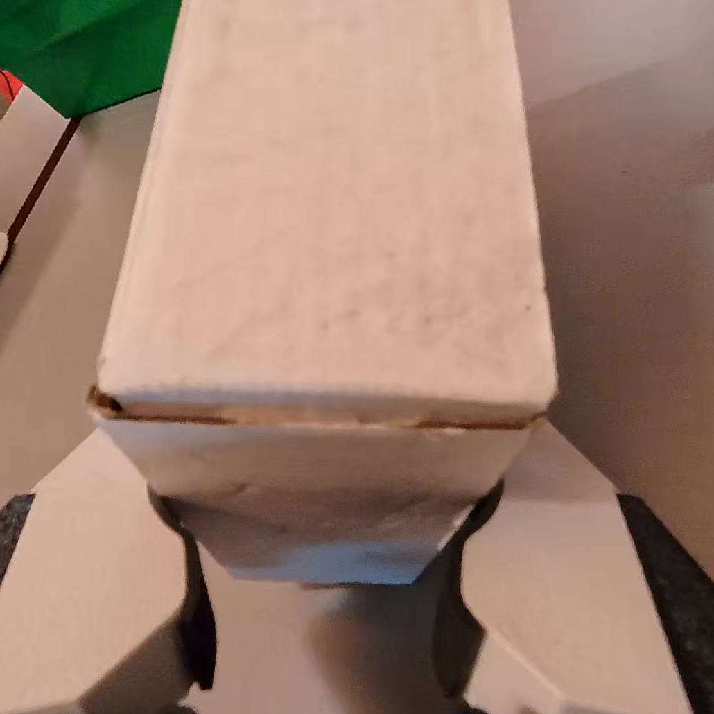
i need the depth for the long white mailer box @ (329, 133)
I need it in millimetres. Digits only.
80
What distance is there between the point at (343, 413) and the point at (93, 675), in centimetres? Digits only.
4
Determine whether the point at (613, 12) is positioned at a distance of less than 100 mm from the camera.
no
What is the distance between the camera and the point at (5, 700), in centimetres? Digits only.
5
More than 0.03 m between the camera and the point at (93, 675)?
yes
